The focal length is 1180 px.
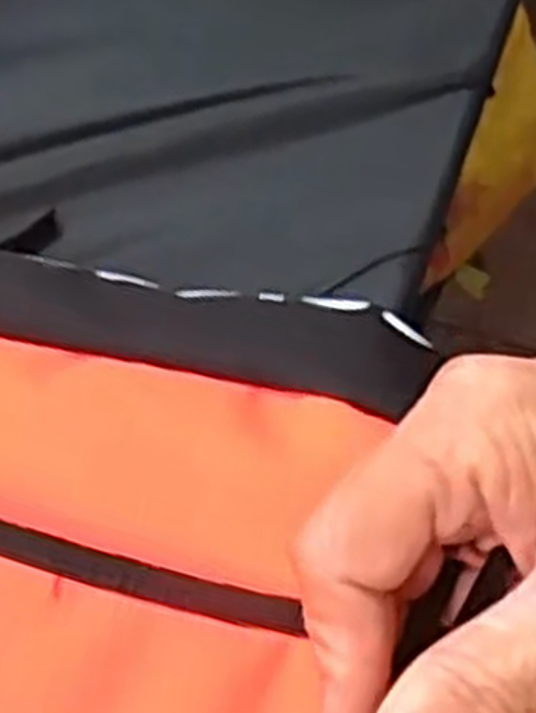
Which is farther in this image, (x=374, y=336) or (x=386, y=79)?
(x=386, y=79)

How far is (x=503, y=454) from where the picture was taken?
23.0cm

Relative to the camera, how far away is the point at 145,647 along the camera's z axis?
0.307 meters

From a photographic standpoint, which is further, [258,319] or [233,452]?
[258,319]

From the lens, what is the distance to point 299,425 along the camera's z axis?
351 mm

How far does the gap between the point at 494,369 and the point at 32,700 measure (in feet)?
0.474

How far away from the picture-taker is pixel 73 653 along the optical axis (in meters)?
0.304

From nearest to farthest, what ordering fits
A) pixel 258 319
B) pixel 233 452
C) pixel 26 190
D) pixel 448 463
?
pixel 448 463, pixel 233 452, pixel 258 319, pixel 26 190

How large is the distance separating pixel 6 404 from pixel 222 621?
0.307 feet

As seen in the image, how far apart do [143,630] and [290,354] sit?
102 mm

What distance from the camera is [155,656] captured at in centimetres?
30.7

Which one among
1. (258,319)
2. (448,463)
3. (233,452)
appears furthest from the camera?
(258,319)

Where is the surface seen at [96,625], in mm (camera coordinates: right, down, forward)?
(-44, 68, 307)

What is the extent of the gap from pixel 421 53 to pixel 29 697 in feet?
0.993

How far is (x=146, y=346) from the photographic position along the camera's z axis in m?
0.370

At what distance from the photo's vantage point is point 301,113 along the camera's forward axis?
453 mm

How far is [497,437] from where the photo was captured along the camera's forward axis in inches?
9.08

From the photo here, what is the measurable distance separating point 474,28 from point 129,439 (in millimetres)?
245

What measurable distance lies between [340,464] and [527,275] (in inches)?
38.38

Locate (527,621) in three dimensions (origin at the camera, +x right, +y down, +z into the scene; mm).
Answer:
(49, 50, 235)

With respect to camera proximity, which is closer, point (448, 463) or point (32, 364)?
point (448, 463)

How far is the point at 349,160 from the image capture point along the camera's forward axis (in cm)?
44.4

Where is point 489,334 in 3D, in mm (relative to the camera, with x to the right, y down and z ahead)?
(235, -25, 1270)
